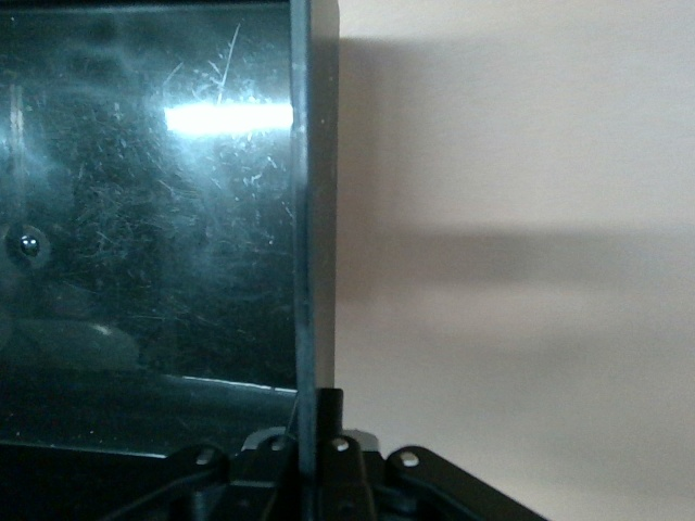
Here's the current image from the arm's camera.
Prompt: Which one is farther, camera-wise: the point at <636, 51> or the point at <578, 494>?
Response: The point at <578, 494>

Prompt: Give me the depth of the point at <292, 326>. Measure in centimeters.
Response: 20.2 centimeters

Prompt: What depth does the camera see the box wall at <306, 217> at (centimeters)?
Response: 9.2 centimeters

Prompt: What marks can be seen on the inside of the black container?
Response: The inside of the black container is covered in fine, light scratches.

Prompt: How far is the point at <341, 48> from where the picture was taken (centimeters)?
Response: 21.3 centimeters

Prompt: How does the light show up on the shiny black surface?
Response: It shows up as a bright white strip of glare with a hazy glow around it.

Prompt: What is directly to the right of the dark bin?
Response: A plain, pale surface is to the right of the dark bin.

